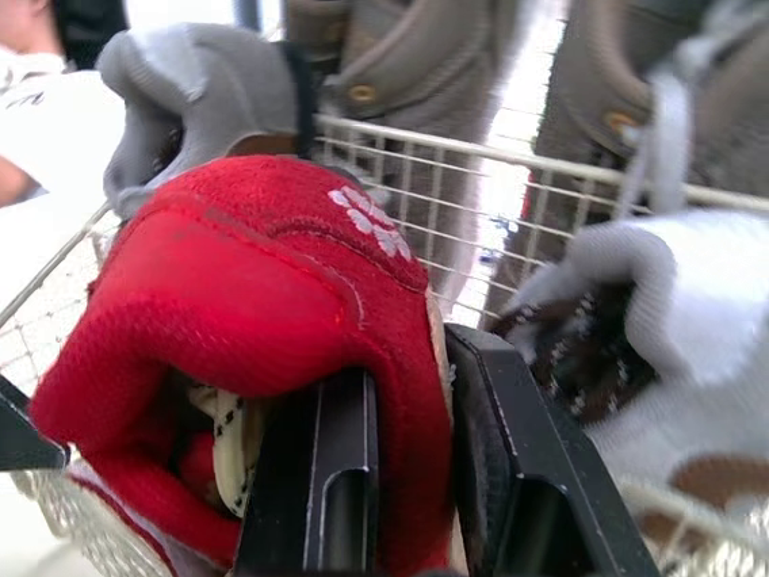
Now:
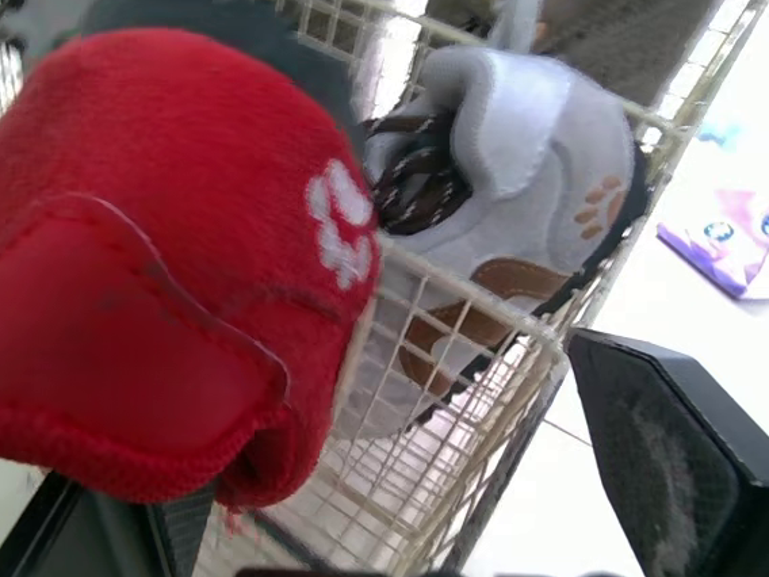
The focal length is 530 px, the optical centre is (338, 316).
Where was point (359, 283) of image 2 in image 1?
moved
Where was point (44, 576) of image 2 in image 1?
on the gripper
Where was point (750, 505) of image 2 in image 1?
on the gripper
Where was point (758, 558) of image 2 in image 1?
on the gripper
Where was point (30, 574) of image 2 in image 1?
on the gripper
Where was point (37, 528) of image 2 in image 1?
on the gripper
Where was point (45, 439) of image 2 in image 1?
on the gripper
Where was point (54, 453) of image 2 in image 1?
on the gripper
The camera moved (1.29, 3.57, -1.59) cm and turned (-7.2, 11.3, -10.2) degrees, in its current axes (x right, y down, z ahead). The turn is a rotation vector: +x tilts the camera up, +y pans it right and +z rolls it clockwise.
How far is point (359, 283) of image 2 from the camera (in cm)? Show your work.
Match in image 1: it moved, so can't triangulate
Depth ≈ 10.2 cm
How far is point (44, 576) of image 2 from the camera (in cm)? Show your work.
Match in image 1: it moves with the camera, so can't triangulate
Depth ≈ 5.8 cm
